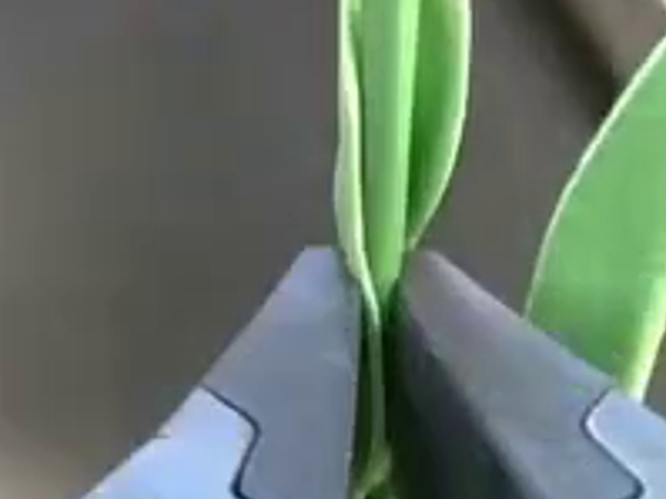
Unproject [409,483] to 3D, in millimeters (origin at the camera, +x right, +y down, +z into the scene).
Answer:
(6, 19, 93)

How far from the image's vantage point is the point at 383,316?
96 mm

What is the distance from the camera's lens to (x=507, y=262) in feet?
0.786

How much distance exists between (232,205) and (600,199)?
0.130 metres

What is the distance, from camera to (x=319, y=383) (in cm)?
7.6

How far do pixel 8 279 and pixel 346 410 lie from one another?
0.546ft

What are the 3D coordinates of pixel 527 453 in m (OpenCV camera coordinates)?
(0.012, 0.012, 0.068)

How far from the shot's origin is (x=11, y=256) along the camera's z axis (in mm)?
225

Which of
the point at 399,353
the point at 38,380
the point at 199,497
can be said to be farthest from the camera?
the point at 38,380

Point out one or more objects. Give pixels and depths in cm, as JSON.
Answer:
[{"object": "leaf", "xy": [644, 199], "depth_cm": 11.0}]

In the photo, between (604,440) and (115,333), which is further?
(115,333)

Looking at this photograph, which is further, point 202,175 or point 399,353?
point 202,175

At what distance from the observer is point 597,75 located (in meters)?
0.245

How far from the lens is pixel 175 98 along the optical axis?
9.11 inches

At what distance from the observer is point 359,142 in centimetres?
10.1

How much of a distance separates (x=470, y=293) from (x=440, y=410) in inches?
0.59

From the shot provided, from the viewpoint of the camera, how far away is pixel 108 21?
0.230m

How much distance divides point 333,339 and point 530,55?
173 millimetres
